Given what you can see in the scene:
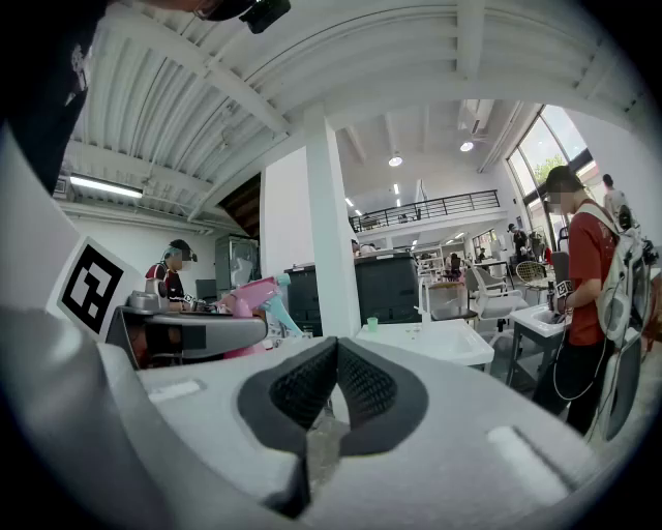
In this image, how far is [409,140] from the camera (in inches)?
171.08

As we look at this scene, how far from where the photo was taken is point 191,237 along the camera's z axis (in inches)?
114.54

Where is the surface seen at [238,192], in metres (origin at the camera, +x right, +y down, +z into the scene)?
(-1.596, -1.172, 2.266)

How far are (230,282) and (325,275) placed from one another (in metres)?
1.74

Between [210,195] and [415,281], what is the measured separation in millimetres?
2990

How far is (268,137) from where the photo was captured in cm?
139.3

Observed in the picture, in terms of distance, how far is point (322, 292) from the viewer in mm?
1046

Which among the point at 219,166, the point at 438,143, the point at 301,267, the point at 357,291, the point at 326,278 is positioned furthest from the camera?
the point at 438,143

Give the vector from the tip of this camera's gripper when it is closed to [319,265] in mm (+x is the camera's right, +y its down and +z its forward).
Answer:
(-91, -27, 955)

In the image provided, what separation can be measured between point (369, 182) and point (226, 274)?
613.3cm

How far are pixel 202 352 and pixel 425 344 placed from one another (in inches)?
37.05

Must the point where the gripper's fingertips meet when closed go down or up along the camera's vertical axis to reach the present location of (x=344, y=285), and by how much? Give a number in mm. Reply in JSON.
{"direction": "down", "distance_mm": 96}

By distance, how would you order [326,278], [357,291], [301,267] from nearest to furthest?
1. [326,278]
2. [357,291]
3. [301,267]

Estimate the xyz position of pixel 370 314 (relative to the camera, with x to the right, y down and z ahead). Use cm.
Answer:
(30.0, 42.1, 120.1)

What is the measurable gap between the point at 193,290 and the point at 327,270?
3553 mm

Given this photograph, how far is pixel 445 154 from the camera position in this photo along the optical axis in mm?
4820

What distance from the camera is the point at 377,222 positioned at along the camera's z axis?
6.58 metres

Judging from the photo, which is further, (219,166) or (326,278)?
(219,166)

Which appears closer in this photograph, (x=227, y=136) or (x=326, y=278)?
(x=326, y=278)

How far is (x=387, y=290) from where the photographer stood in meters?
1.19

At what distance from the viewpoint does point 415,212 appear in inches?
235.38

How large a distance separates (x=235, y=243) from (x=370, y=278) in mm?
2058

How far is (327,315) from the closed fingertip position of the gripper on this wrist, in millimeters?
970

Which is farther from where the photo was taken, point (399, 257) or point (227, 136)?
point (227, 136)

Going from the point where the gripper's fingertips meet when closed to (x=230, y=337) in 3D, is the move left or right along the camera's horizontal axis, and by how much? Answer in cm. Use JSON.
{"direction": "left", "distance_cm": 8.1}

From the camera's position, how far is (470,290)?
1.51m

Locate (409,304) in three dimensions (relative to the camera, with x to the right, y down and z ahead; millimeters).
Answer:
(600, 342, 1148)
